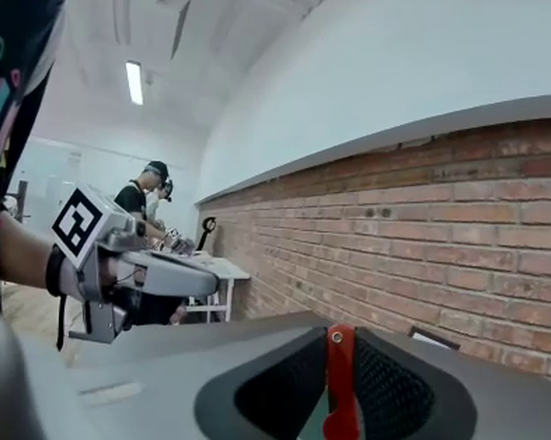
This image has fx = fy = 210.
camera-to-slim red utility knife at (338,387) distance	0.091 metres
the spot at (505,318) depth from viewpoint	0.258 metres
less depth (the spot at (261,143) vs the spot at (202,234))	The spot at (261,143)
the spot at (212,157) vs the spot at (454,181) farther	The spot at (212,157)
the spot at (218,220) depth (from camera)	2.815 metres
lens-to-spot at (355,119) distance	0.631 metres
